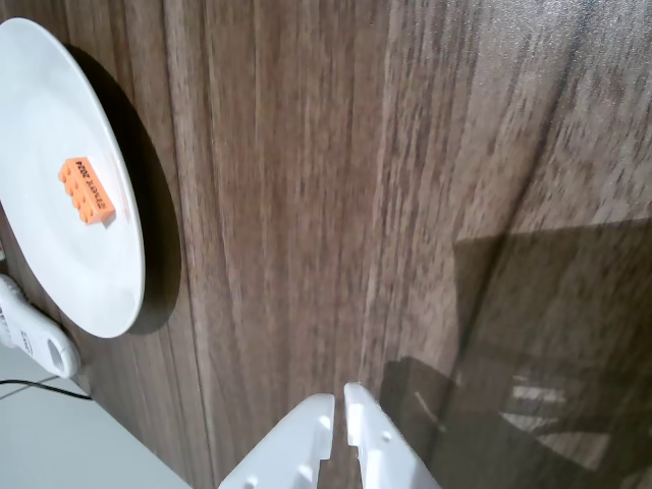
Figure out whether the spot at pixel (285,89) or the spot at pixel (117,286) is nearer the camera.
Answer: The spot at pixel (285,89).
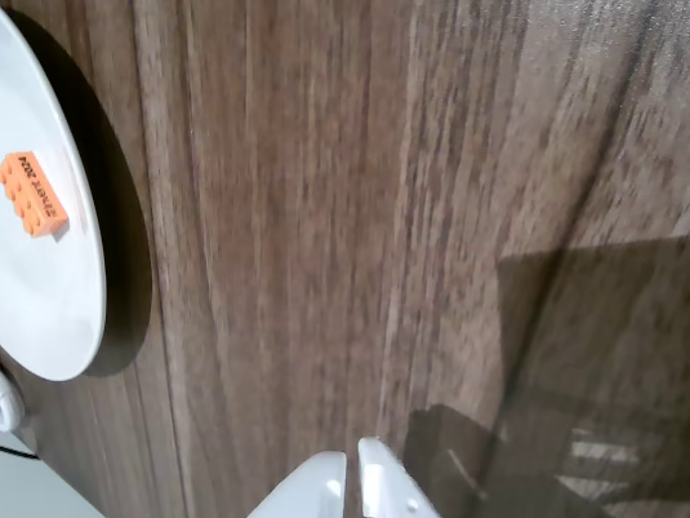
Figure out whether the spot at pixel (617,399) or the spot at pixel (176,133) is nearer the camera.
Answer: The spot at pixel (617,399).
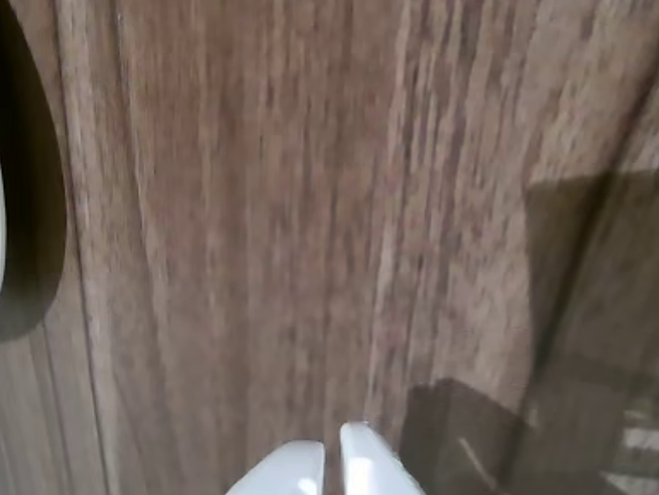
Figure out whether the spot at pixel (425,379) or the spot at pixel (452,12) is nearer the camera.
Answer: The spot at pixel (452,12).
